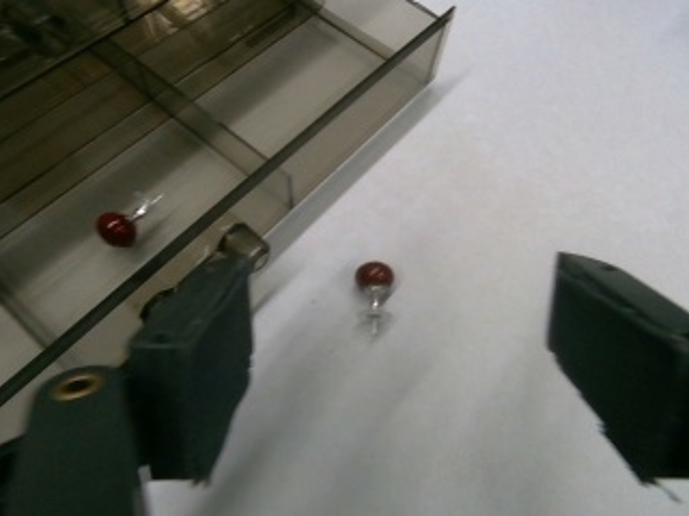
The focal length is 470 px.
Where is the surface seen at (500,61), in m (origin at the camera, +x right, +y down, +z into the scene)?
(0.063, -0.080, 0.187)

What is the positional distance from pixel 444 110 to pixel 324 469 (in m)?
0.129

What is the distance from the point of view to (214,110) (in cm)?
16.3

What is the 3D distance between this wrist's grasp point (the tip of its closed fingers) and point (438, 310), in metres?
0.032

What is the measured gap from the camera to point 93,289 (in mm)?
132

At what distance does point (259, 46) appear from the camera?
0.176m

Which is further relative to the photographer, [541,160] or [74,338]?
[541,160]

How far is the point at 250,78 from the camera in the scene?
0.558 ft

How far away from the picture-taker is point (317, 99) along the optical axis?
16.8 cm

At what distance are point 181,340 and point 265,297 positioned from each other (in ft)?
0.247

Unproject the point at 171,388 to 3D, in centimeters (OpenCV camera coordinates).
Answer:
(-2.3, 1.7, 6.1)

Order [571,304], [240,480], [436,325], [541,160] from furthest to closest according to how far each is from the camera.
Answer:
[541,160] → [436,325] → [240,480] → [571,304]

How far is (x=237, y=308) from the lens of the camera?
0.078 m

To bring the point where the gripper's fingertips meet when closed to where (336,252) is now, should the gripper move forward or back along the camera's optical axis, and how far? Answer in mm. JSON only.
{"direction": "forward", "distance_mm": 32}

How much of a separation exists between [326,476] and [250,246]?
6.1 cm

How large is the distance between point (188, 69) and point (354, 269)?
9.3 centimetres

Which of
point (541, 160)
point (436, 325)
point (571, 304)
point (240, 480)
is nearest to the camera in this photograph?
point (571, 304)

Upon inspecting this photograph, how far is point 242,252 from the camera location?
0.118 meters

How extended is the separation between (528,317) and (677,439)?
0.262ft

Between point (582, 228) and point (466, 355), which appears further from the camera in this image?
point (582, 228)

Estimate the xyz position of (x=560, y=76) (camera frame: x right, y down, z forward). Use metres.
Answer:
(0.088, -0.074, 0.186)

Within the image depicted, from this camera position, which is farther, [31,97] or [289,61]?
[289,61]

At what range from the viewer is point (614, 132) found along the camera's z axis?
0.176 metres

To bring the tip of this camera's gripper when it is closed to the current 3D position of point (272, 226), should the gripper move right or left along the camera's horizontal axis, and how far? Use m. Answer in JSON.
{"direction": "left", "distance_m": 0.034}

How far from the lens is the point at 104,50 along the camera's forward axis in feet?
0.431

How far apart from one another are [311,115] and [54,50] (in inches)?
3.18

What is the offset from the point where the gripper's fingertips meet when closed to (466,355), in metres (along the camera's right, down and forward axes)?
(0.023, 0.022, 0.021)
